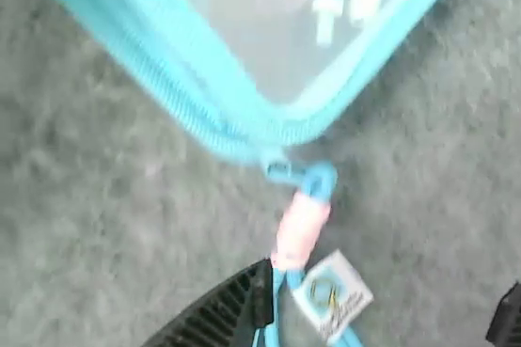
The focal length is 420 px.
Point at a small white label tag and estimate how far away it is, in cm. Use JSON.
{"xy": [333, 294], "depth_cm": 19.1}
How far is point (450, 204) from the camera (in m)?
0.197
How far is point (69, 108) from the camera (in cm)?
17.5
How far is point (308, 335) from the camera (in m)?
0.190
